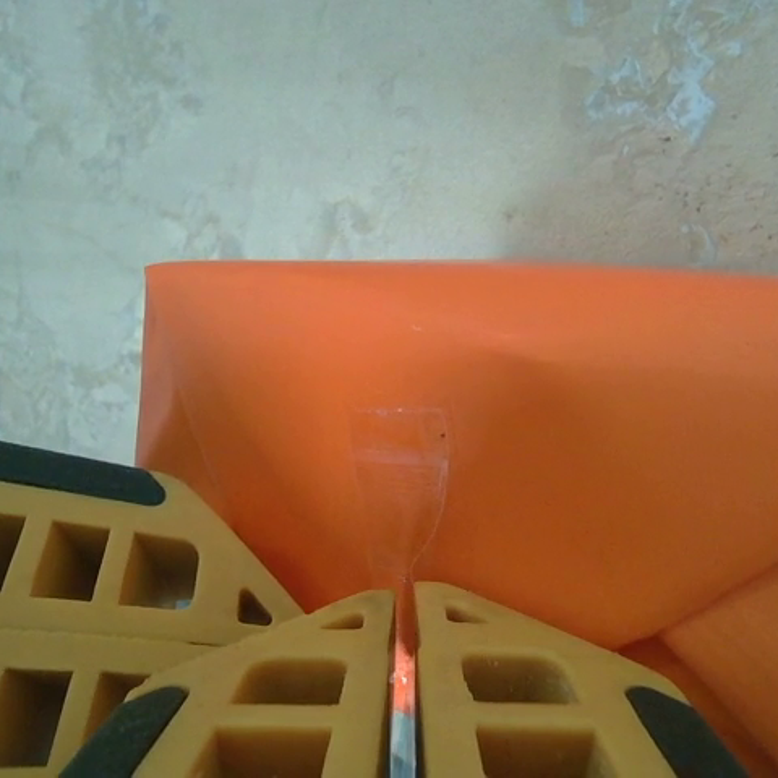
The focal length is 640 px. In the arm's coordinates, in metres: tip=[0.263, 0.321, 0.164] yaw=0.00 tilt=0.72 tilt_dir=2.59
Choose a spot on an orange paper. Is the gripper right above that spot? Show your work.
Orange paper: pixel (587, 440)
Where the gripper would land: (682, 443)
Error right in the picture ≈ 0.025 m (measured parallel to the ground, though from here the point appears left of the landing spot)
Error up in the picture ≈ 0.029 m
Picture right, in the arm's axes = (cos(yaw), sin(yaw)) = (cos(0.00), sin(0.00)) = (1.000, 0.000)
Picture up, in the arm's axes = (-sin(yaw), cos(yaw)) = (0.000, 1.000)
Move = error right × picture right + error up × picture up = 0.025 × (1.000, 0.000) + 0.029 × (0.000, 1.000) = (0.025, 0.029) m
Target = tip + move = (0.263, 0.321) + (0.025, 0.029) = (0.288, 0.350) m
Distance to move = √(0.025² + 0.029²) = 0.038 m
Lined up (within 0.02 m)? 0.038 ≥ 0.02, so no
